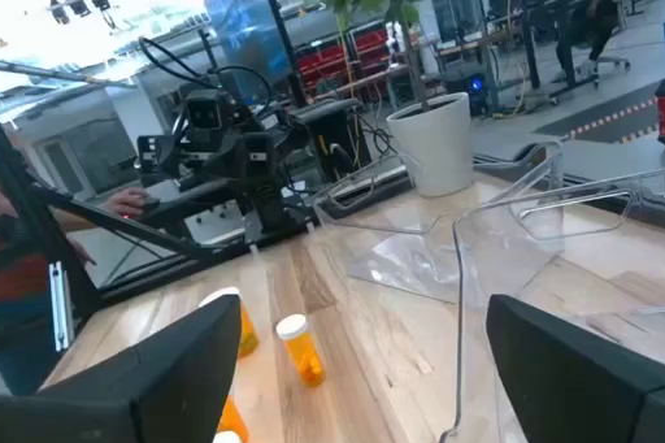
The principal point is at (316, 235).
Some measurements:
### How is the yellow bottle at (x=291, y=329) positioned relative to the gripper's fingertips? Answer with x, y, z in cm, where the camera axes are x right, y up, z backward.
(-3.6, -5.8, -24.4)

